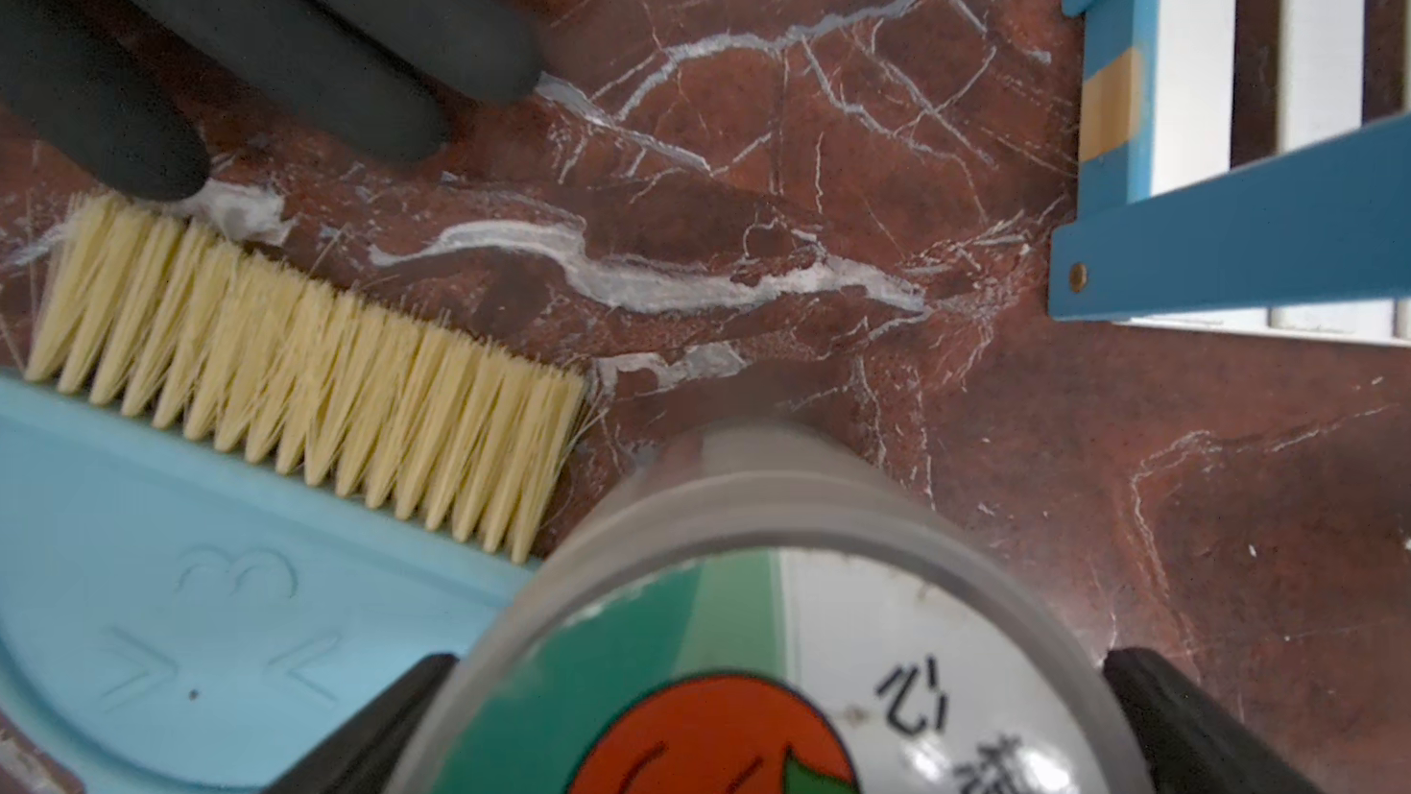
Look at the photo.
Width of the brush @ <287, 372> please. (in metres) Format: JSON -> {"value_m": 0.038}
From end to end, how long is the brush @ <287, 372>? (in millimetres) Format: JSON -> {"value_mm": 108}
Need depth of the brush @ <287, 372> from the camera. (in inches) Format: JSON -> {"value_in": 5.2}
